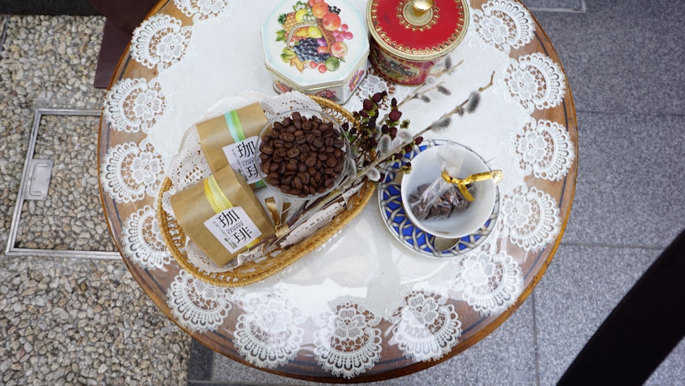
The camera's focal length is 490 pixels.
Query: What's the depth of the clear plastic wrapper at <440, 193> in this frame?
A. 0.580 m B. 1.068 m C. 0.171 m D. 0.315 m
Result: A
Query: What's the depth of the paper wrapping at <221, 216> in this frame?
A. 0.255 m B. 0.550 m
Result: B
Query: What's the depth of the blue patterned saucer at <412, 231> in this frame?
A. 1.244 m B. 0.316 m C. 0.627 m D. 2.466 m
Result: C
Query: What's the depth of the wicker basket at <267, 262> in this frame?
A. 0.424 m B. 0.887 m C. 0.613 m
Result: C
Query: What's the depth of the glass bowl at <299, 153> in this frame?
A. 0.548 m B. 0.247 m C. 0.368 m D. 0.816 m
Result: A
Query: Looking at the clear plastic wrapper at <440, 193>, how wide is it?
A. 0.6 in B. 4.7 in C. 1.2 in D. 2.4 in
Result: D
